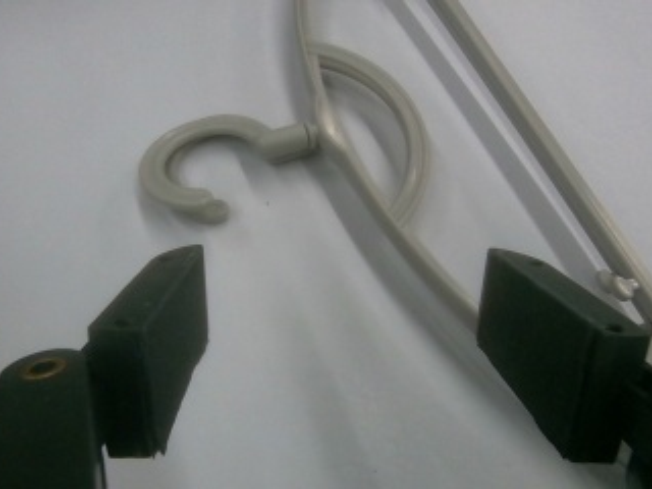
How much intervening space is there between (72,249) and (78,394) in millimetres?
157

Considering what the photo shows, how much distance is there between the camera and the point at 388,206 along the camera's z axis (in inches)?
8.56

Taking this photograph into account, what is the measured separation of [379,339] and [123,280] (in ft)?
0.374

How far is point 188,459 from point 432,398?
0.097 metres

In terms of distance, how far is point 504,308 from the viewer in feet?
0.310

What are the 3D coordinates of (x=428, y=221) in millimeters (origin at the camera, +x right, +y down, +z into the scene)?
(49, -11, 218)

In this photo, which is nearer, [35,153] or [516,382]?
[516,382]

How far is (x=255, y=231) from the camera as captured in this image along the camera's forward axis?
20.6 cm

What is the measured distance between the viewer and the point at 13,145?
21.7 centimetres

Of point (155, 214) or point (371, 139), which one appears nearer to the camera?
point (155, 214)

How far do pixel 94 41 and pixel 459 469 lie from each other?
0.291m

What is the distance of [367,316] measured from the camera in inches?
7.57

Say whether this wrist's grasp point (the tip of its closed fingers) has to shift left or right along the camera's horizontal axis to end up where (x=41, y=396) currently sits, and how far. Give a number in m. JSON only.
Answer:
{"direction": "left", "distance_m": 0.043}

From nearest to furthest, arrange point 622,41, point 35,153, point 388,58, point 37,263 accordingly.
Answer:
point 37,263 < point 35,153 < point 388,58 < point 622,41

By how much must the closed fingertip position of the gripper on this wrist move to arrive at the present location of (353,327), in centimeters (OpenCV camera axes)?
(0.9, 2.9, 7.7)

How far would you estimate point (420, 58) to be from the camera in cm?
27.1

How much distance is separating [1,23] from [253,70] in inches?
6.23

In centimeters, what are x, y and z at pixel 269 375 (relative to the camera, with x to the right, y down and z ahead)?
(-2.3, 5.3, 17.7)

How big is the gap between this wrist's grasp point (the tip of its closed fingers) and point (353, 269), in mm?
90

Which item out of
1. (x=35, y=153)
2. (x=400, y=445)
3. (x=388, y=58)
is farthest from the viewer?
(x=388, y=58)

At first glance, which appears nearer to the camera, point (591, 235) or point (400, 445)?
point (400, 445)

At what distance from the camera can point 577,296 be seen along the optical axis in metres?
0.082

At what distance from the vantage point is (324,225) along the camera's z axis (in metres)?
0.211

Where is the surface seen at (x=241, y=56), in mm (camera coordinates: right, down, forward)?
(-50, -112, 260)

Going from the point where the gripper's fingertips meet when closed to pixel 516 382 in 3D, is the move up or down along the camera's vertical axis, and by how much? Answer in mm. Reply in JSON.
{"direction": "down", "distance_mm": 21}

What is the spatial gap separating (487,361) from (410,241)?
6.1 cm

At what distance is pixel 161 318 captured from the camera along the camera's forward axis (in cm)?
7.6
